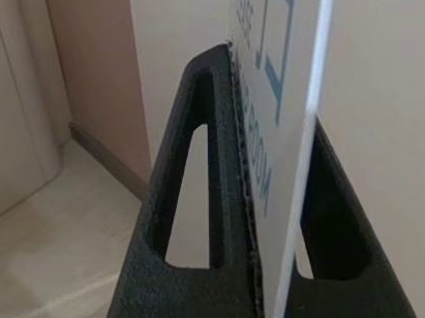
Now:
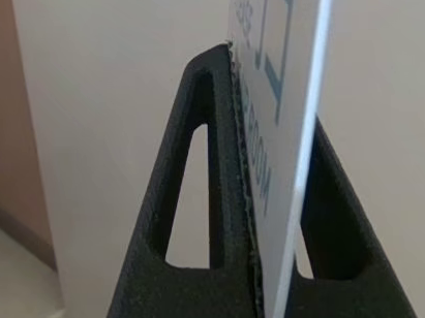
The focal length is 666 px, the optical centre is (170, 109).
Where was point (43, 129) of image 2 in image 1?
[149, 77]
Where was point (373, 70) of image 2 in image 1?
out of view
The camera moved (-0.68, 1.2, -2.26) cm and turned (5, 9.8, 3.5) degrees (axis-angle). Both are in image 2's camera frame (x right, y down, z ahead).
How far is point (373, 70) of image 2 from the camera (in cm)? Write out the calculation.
Match in image 1: out of view, so can't triangulate
Depth by eye ≈ 44.3 cm
